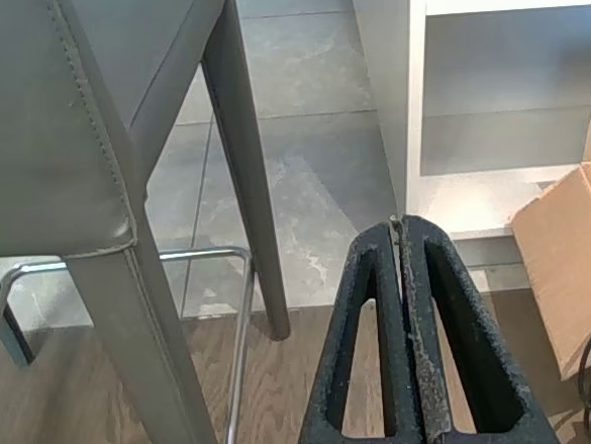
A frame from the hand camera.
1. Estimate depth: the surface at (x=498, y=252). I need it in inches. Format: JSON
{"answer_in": 40}
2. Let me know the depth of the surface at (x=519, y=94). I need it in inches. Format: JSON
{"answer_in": 47}
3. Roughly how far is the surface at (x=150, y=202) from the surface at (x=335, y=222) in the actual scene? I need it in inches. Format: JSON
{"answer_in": 14}
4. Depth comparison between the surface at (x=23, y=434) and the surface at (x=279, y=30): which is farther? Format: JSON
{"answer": "surface at (x=279, y=30)"}
